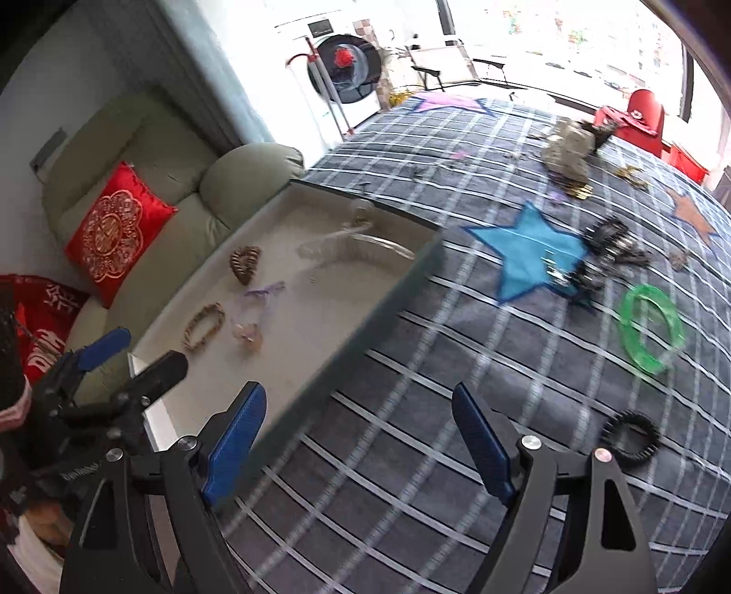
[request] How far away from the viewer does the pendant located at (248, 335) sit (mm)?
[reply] About 228 millimeters.
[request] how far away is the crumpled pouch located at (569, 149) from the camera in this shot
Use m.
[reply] About 0.21 meters.
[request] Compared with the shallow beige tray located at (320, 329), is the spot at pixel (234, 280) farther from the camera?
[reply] Yep.
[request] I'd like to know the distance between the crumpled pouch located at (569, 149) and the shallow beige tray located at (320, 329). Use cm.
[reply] About 34 centimeters.
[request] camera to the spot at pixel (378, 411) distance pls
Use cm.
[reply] About 18 centimeters.
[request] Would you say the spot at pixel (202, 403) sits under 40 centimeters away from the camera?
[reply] Yep.
